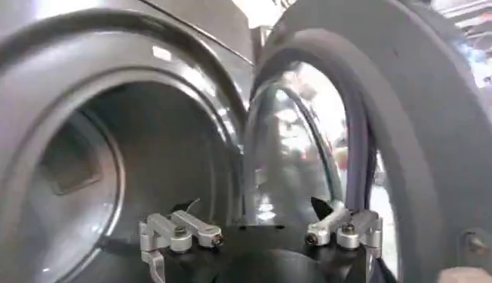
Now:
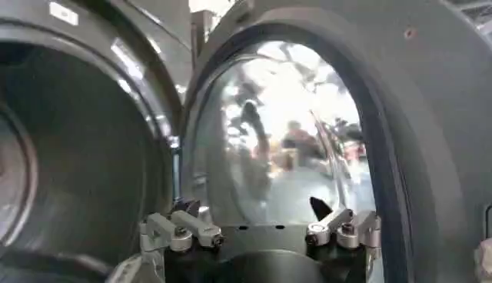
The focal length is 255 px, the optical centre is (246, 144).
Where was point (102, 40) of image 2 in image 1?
[187, 69]
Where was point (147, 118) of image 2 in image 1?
[219, 129]
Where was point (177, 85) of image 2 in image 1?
[242, 99]
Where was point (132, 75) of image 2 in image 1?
[209, 95]
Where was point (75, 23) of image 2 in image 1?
[169, 59]
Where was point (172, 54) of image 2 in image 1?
[238, 72]
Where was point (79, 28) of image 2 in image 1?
[171, 62]
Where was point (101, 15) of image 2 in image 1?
[186, 49]
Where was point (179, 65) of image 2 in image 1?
[243, 80]
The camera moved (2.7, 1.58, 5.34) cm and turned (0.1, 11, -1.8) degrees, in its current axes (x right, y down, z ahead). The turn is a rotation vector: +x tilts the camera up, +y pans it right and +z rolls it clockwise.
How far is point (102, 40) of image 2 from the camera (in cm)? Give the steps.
In image 1: (187, 69)
Lens distortion: small
Without the rotation = (187, 69) rotated by (-0.1, -11, 1.8) degrees = (135, 62)
Parallax in x = 135 - 102 = 33 px
Pixels from centre = 135 - 246 = -111 px
Depth = (focal length * move right - pixels from centre * move ahead) / parallax = (255 * 2.7 - (-111) * 5.34) / 33 = (688.5 - (-592.74)) / 33 = 1281.24 / 33 = 38.8 cm
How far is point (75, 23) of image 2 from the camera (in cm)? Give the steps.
In image 1: (169, 59)
Lens distortion: small
Without the rotation = (169, 59) rotated by (-0.1, -11, 1.8) degrees = (115, 49)
Parallax in x = 115 - 75 = 40 px
Pixels from centre = 115 - 246 = -131 px
Depth = (focal length * move right - pixels from centre * move ahead) / parallax = (255 * 2.7 - (-131) * 5.34) / 40 = (688.5 - (-699.54)) / 40 = 1388.04 / 40 = 34.7 cm
